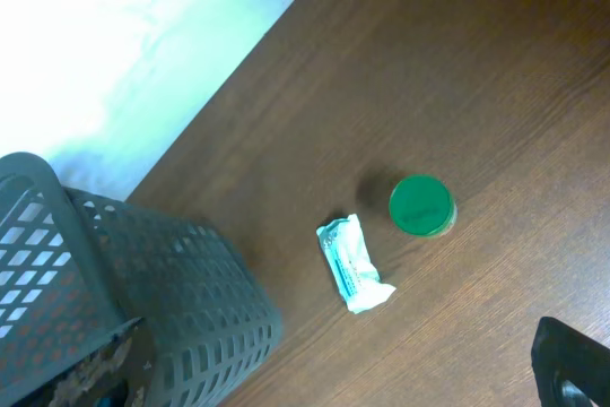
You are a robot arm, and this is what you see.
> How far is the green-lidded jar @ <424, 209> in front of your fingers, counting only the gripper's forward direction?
28.1 cm
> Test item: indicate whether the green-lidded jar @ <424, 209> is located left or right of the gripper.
right
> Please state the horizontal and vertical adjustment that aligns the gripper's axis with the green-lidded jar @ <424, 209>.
right 8.0 cm; down 9.8 cm
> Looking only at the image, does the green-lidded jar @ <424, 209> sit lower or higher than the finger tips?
higher
